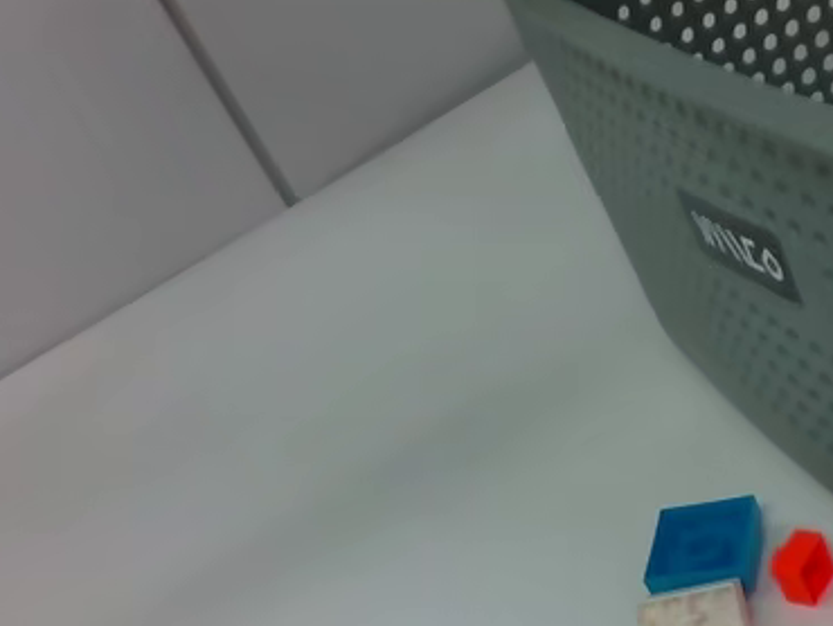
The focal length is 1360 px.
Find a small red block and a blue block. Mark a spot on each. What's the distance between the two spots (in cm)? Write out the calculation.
Small red block: at (802, 566), depth ≈ 38.2 cm
Blue block: at (708, 543), depth ≈ 41.2 cm
Gap across the image ≈ 2.4 cm
Depth gap = 41.2 - 38.2 = 3.0 cm
Distance = √(gap across the image² + depth gap²) = √(2.4² + 3.0²) = 3.8 cm
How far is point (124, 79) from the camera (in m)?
0.691
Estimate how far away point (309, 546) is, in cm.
51.3
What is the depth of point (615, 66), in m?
0.340
